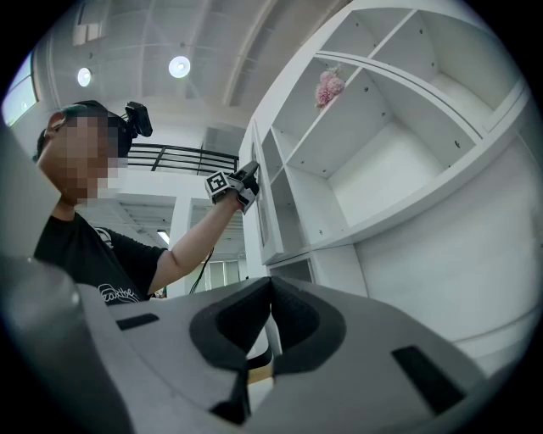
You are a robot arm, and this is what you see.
The point at (340,225) — depth?
43.0 centimetres
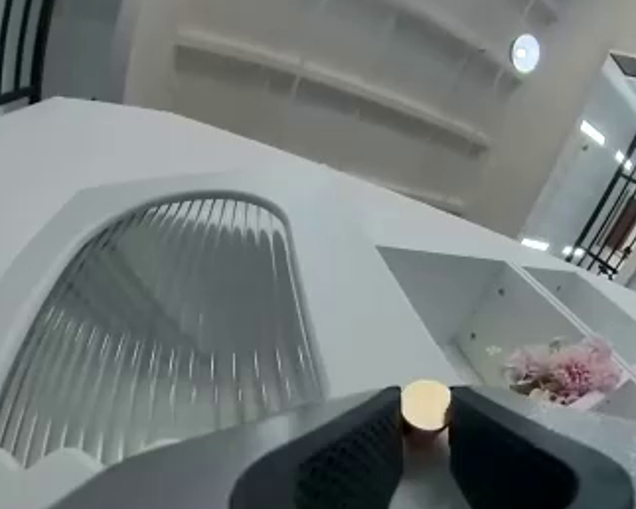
The point at (559,275) — depth?
56.3 centimetres
